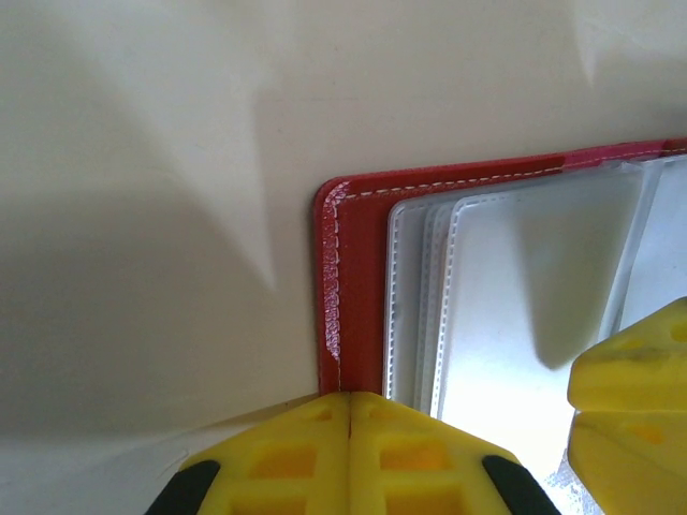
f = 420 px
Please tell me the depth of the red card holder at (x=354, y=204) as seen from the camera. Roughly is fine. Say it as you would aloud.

Eight centimetres.

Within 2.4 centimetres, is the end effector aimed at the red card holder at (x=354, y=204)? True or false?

False.

